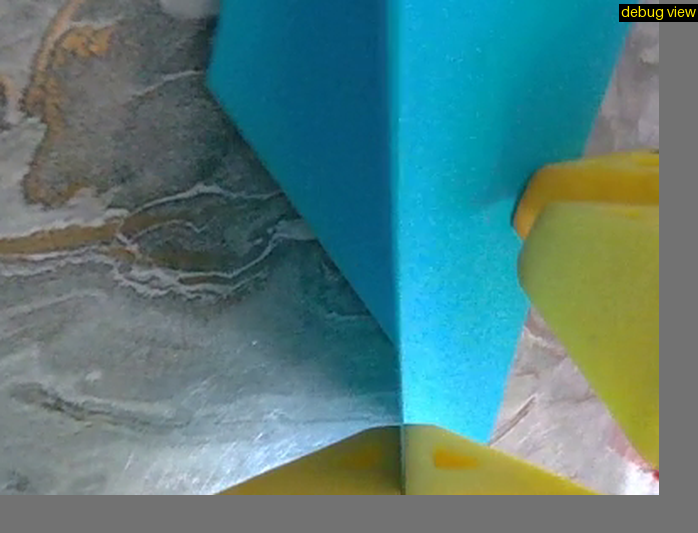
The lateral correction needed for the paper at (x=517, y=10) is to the right.
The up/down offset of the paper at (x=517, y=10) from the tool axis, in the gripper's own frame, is 2.2 inches up.
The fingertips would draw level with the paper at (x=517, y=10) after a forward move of 1.6 inches.
